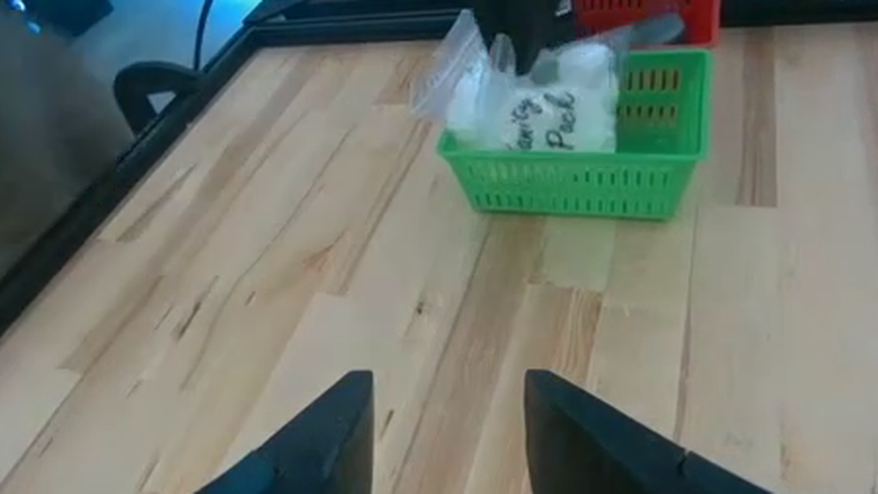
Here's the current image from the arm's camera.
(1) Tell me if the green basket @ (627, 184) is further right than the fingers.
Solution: yes
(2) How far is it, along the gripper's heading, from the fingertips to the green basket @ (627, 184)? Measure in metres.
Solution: about 0.265 m
